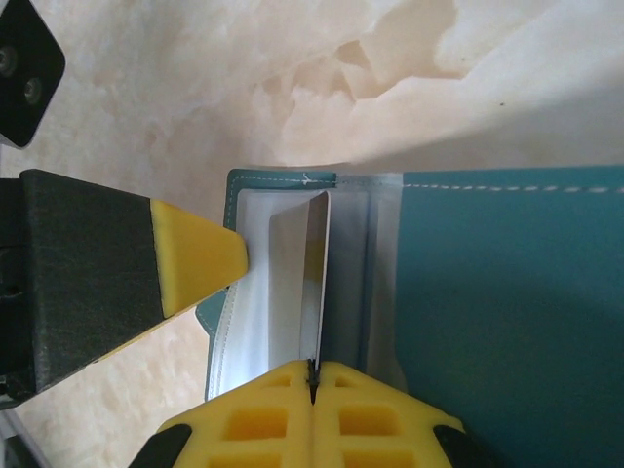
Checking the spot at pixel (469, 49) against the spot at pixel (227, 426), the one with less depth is the spot at pixel (227, 426).
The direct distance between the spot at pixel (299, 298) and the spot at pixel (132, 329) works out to 4.9 cm.
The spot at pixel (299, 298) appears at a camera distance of 12.2 cm.
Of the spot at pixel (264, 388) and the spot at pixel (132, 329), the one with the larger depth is the spot at pixel (132, 329).
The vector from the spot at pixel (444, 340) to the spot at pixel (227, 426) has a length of 4.6 cm.
